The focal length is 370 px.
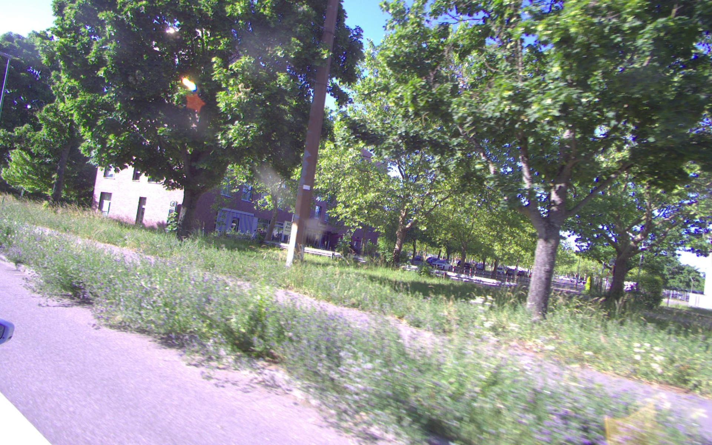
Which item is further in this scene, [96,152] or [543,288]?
[96,152]

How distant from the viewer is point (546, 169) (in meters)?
8.11

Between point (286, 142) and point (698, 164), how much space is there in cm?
978

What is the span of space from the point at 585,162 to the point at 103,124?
12.3 meters

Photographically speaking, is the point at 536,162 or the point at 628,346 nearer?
the point at 628,346

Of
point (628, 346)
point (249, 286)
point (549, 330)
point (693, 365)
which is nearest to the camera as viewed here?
point (693, 365)

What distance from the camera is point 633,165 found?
729 cm

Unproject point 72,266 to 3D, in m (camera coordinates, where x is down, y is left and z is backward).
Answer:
(0.50, 4.32, -5.54)

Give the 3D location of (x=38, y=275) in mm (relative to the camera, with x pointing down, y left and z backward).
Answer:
(721, 5574, -6388)

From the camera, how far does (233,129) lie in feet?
30.6

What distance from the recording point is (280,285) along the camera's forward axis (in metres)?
9.15

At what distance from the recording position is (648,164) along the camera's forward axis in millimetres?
7465

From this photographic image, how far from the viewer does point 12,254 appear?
693 cm

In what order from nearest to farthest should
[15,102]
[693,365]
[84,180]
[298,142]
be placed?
[693,365] → [298,142] → [15,102] → [84,180]

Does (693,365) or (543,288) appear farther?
(543,288)

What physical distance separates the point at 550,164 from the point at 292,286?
6733 millimetres

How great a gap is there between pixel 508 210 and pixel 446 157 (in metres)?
2.27

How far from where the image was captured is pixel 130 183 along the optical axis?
133 ft

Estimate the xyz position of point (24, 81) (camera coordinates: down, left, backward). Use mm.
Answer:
(-9608, 21922, -24097)

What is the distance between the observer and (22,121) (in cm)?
2449

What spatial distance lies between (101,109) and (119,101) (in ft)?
6.04

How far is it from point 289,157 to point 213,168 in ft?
8.94

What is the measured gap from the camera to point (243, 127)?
9.42m
